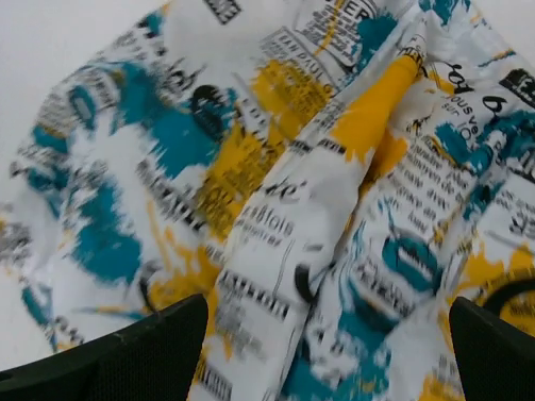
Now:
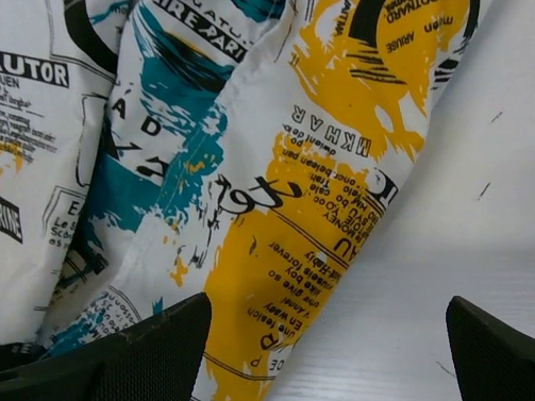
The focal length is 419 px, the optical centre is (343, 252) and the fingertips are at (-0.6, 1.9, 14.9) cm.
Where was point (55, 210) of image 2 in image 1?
out of view
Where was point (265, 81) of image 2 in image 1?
[420, 334]
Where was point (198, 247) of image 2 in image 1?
out of view
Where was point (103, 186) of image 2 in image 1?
[292, 378]
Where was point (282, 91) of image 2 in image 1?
[432, 343]
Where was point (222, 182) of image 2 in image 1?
out of view
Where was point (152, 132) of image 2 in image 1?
[337, 354]
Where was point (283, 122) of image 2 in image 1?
[432, 365]
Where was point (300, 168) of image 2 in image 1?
out of view
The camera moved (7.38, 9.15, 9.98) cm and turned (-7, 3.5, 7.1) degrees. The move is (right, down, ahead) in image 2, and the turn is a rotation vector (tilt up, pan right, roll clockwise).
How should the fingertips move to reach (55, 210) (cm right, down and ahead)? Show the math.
Match in image 1: out of view, so can't triangulate
Depth by eye ≈ 19.5 cm
Right of the camera ≈ -13.6 cm
Down from the camera ≈ -2.0 cm
Offset = (right, down, depth) - fingertips = (-13.6, -2.0, 19.5) - (-0.6, 1.9, 14.9) = (-13.0, -3.9, 4.6) cm
Between the fingers? no
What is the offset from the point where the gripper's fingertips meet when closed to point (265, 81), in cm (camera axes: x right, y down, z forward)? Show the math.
Match in image 1: (420, 334)
Lens distortion: small
Without the rotation = (420, 334) rotated by (7, -3.5, -7.1) degrees = (399, 273)
Shift in y = 273 - 81 = 192 px
Pixels from centre = 273 - 252 = 21 px
Depth = (focal length × move down - pixels from centre × move ahead) / shift = (419 × 9.15 - 21 × 9.98) / 192 = (3833.85 - 209.58) / 192 = 3624.27 / 192 = 18.9 cm
Right of the camera = (x - centre x) × depth / focal length = (265 - 343) × 18.9 / 419 = -3.5 cm
Down from the camera = (y - centre y) × depth / focal length = (81 - 252) × 18.9 / 419 = -7.7 cm
Offset = (right, down, depth) - fingertips = (-3.5, -7.7, 18.9) - (-0.6, 1.9, 14.9) = (-2.9, -9.6, 4.0) cm
Between the fingers? no
